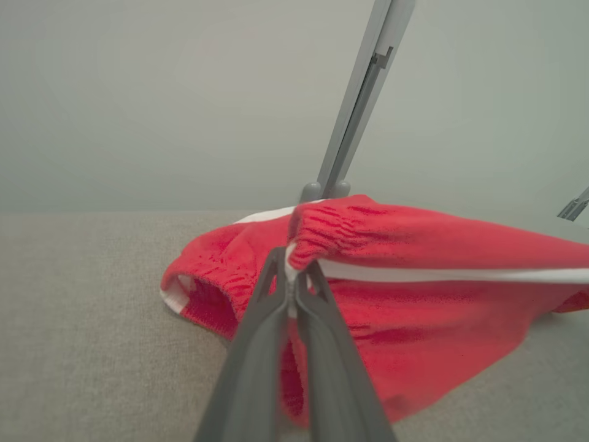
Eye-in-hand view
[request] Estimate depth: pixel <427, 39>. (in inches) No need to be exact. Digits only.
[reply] 20
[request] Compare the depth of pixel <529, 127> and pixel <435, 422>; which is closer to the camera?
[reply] pixel <435, 422>
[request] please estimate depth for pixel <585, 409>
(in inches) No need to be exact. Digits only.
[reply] 8
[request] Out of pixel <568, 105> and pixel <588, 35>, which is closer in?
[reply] pixel <588, 35>
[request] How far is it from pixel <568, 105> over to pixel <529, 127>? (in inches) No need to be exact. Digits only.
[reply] 4
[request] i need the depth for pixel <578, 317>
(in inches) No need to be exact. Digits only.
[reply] 11
